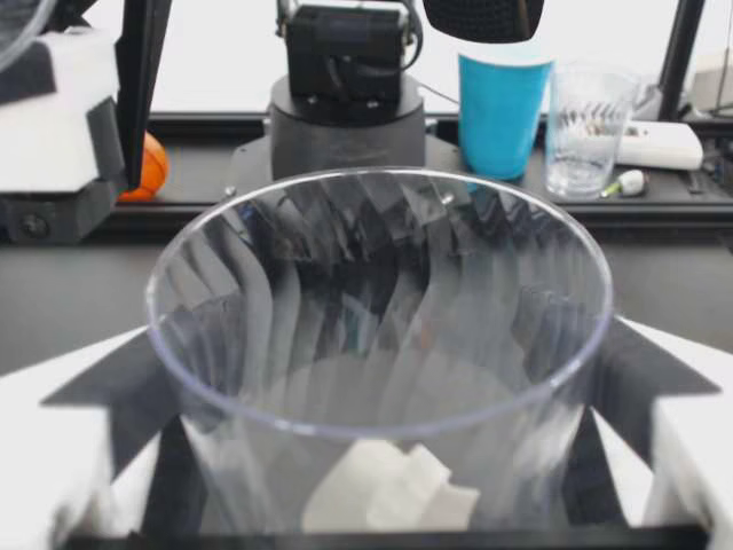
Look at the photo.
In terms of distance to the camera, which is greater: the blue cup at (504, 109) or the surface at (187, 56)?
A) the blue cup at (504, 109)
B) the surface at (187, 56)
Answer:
B
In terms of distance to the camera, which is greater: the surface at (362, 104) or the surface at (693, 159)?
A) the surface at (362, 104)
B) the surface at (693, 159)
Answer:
B
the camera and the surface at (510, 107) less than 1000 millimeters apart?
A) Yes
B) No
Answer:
A
